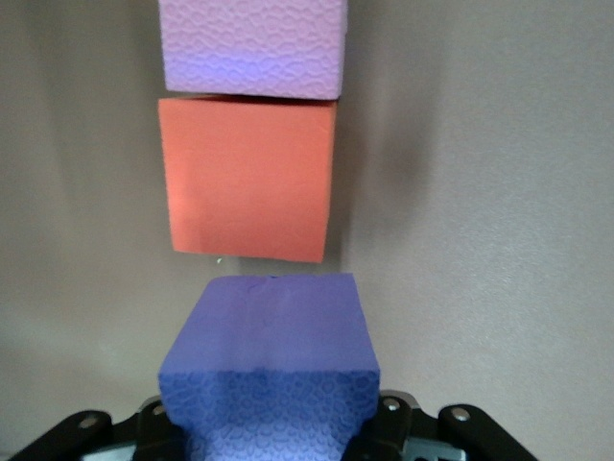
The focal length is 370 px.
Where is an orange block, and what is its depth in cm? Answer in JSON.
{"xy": [247, 160], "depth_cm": 13.9}
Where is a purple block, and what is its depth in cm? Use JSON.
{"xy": [270, 372], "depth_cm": 9.6}
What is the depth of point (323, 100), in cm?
13.4
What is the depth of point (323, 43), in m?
0.118
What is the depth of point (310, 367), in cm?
9.8
